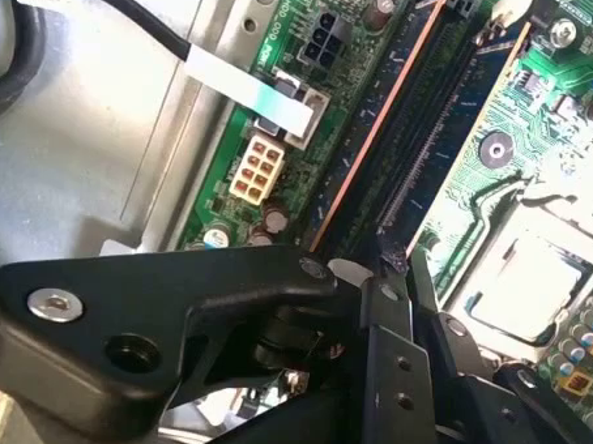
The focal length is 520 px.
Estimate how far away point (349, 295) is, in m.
0.118
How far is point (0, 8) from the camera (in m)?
0.151
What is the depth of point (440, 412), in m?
0.103
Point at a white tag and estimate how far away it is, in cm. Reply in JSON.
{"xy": [231, 81], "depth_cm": 13.8}
